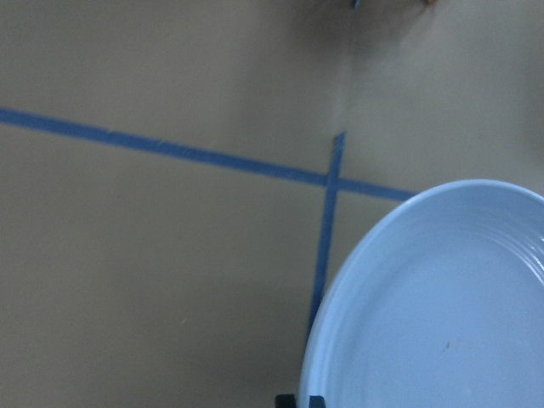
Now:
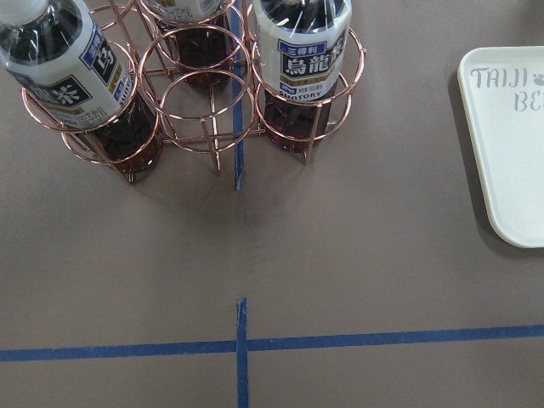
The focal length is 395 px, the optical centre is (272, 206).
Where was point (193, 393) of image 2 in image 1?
[276, 219]
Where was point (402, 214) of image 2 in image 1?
[509, 90]
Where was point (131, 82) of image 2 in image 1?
out of view
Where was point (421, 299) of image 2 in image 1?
[510, 178]
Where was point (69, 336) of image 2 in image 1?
[131, 120]
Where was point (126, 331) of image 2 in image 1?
[205, 132]
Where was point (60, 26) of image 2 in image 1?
out of view
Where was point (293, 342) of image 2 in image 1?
[387, 190]
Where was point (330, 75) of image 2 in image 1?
out of view
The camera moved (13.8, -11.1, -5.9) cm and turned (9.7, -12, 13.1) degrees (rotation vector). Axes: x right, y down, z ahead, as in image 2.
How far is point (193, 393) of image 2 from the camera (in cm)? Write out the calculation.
Match in image 1: (276, 219)
Lens distortion: small
Without the rotation = (276, 219) rotated by (-9.7, 12, -13.1) degrees = (371, 277)
Parallax in x = 371 − 193 = 178 px
Pixels from centre = 371 − 272 = 99 px
Depth = (focal length × move right − pixels from centre × move ahead) ÷ parallax = (395 × 13.8 − 99 × (-5.9)) ÷ 178 = (5451 − (-584.1)) ÷ 178 = 6035.1 ÷ 178 = 33.9 cm
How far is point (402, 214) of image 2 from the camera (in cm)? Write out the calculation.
Match in image 1: (509, 90)
Lens distortion: small
Without the rotation = (509, 90) rotated by (-9.7, 12, -13.1) degrees = (592, 82)
Parallax in x = 592 − 402 = 190 px
Pixels from centre = 592 − 272 = 320 px
Depth = (focal length × move right − pixels from centre × move ahead) ÷ parallax = (395 × 13.8 − 320 × (-5.9)) ÷ 190 = (5451 − (-1888)) ÷ 190 = 7339 ÷ 190 = 38.6 cm
